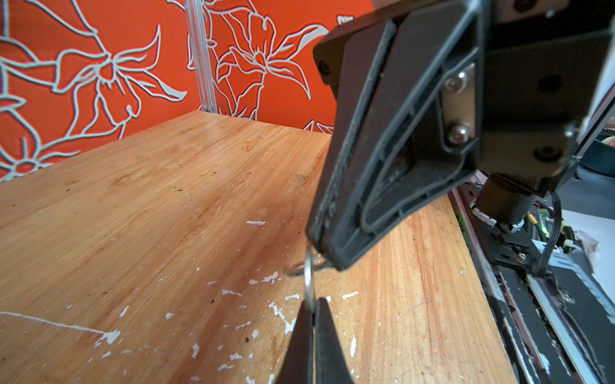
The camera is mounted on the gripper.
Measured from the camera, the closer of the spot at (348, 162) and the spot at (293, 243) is the spot at (348, 162).
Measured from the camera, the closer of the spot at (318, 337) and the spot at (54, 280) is the spot at (318, 337).
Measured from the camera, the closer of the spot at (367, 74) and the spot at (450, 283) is the spot at (367, 74).
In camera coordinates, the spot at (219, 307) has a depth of 23 cm.
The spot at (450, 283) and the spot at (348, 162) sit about 27 cm from each other.
